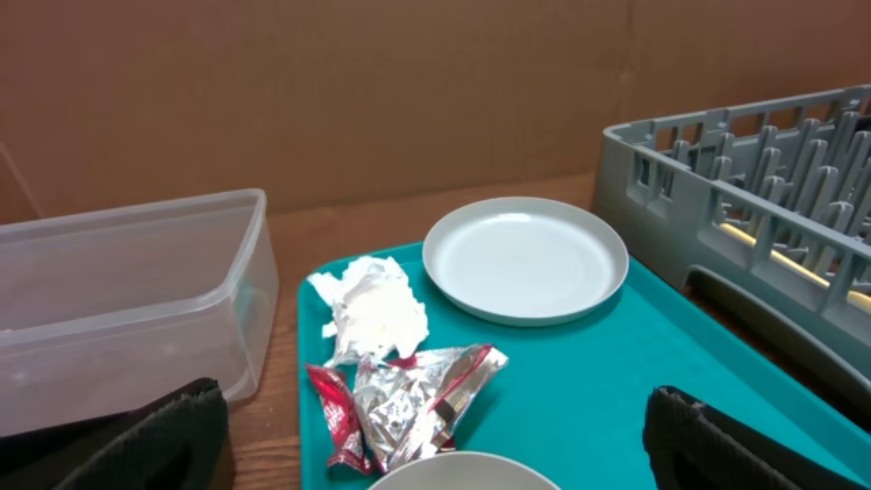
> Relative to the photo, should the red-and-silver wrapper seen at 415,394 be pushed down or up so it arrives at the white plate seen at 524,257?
up
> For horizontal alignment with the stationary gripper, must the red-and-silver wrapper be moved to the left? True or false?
false
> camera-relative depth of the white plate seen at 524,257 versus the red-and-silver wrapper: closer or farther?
farther
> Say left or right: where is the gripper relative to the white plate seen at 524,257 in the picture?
left
